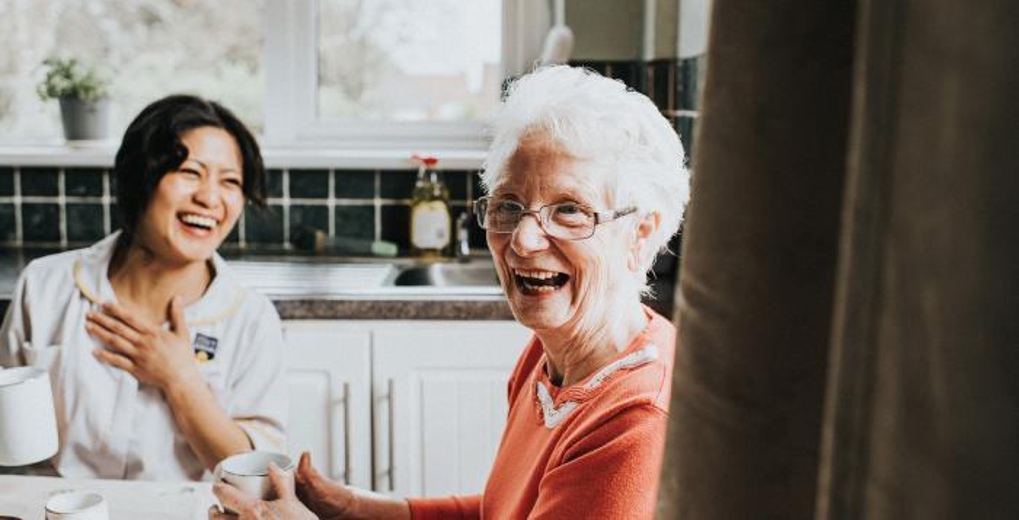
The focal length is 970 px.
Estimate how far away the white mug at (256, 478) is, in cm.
114.9
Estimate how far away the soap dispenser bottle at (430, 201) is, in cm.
285.2
